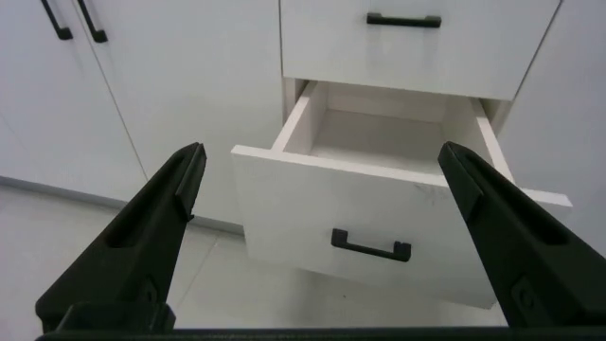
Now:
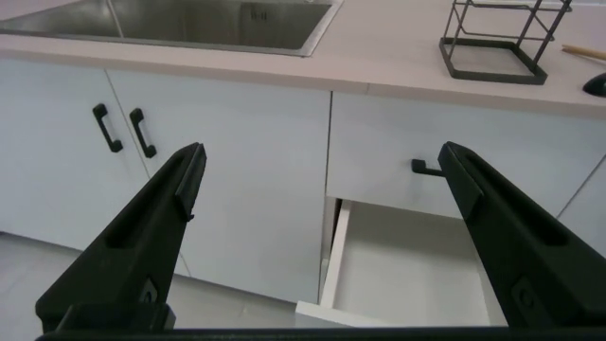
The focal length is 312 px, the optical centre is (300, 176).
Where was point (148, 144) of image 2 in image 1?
[96, 27]
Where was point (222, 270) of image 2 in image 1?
hidden
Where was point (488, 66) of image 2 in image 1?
out of view
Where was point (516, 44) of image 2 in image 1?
out of view
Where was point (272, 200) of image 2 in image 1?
[228, 88]
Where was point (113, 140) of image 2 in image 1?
[61, 27]
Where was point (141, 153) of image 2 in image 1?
[92, 42]
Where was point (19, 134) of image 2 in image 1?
out of view
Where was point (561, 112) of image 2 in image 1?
out of view
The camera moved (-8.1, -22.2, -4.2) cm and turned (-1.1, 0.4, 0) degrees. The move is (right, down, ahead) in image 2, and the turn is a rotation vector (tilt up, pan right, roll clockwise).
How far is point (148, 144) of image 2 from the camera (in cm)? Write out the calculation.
Match in image 1: (96, 27)
Lens distortion: small
Corrected for the turn = (96, 27) rotated by (1.1, -0.4, 0) degrees = (91, 19)
Shift in y = 19 - 144 = -125 px
Pixels from centre = 19 - 176 = -157 px
Depth = (focal length · move down - pixels from centre · move ahead) / shift = (312 · (-22.2) - (-157) · (-4.2)) / (-125) = (-6926.4 - 659.4) / (-125) = -7585.8 / (-125) = 60.7 cm
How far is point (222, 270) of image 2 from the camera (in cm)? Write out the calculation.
Match in image 1: hidden, so can't triangulate
Depth ≈ 83.4 cm
